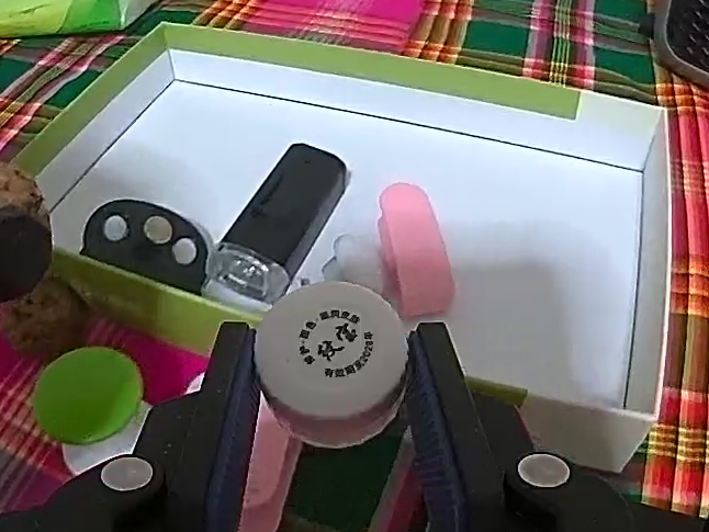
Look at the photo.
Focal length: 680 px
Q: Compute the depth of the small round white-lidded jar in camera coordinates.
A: 4.4 in
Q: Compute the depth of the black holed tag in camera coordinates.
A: 8.9 in
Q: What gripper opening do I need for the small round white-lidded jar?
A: 1.0 in
